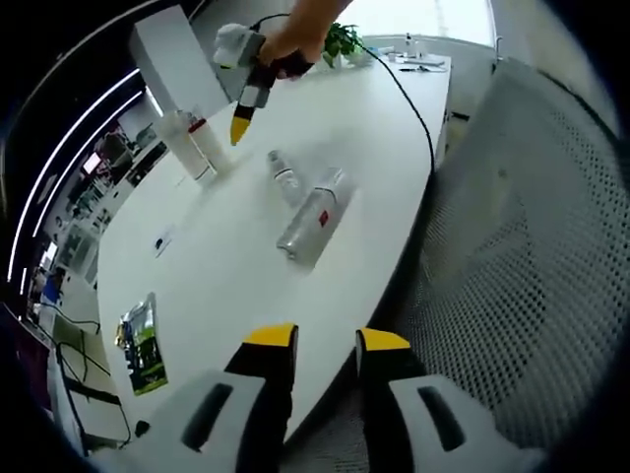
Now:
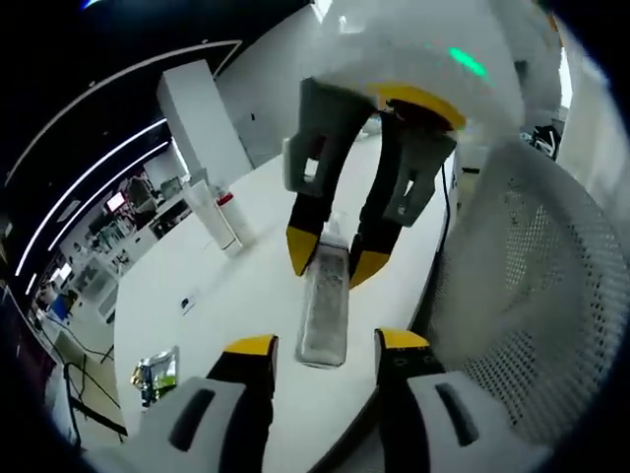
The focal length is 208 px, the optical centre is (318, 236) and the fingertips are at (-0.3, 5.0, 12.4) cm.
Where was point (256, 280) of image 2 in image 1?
[232, 207]
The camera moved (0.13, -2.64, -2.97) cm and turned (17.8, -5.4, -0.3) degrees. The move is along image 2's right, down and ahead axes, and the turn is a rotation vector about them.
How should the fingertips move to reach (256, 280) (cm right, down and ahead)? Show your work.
In image 1: (232, 207)
Lens distortion: small
Corrected for the turn = (232, 207) rotated by (-17.8, 5.4, 0.3) degrees = (254, 272)
Shift in y = 272 - 280 = -8 px, too small to triangulate
Estimated depth ≈ 35.6 cm
Right of the camera ≈ -11.1 cm
Down from the camera ≈ 7.8 cm
From the fingertips = (right, down, depth) - fingertips = (-11.1, 7.8, 35.6) - (-0.3, 5.0, 12.4) = (-10.8, 2.8, 23.2) cm
Is that point where the fingertips would close? no
